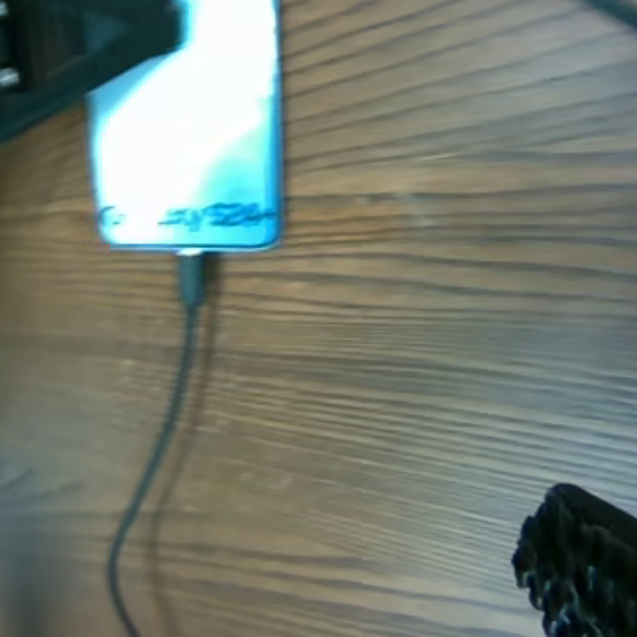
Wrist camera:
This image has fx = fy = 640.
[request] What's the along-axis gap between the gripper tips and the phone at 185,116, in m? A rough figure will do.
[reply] 0.18 meters
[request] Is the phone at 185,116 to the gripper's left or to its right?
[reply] left
